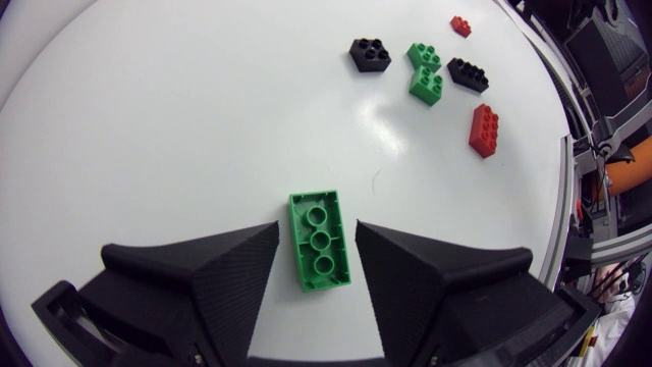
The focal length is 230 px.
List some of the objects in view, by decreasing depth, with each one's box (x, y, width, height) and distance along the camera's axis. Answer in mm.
- red toy brick: [450, 16, 22, 22], 295 mm
- black toy brick: [447, 58, 42, 35], 236 mm
- green toy brick: [408, 43, 33, 29], 226 mm
- green toy brick: [410, 66, 32, 40], 209 mm
- red toy brick: [469, 104, 29, 54], 206 mm
- black toy brick: [349, 39, 42, 33], 203 mm
- green toy brick: [289, 191, 61, 101], 149 mm

